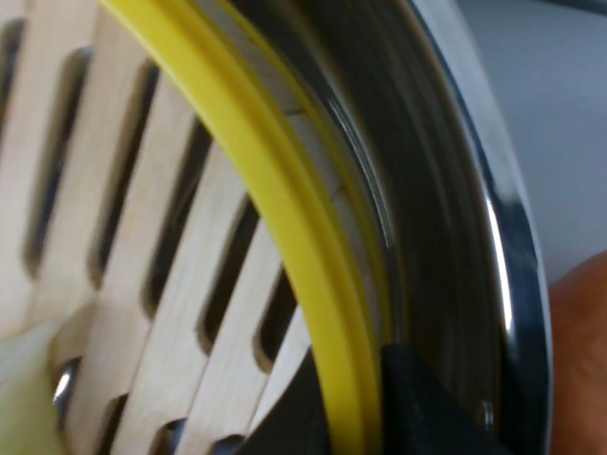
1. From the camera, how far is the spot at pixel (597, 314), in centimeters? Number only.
11.0
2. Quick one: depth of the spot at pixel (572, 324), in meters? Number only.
0.112
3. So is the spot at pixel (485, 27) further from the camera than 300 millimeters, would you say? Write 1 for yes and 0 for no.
0
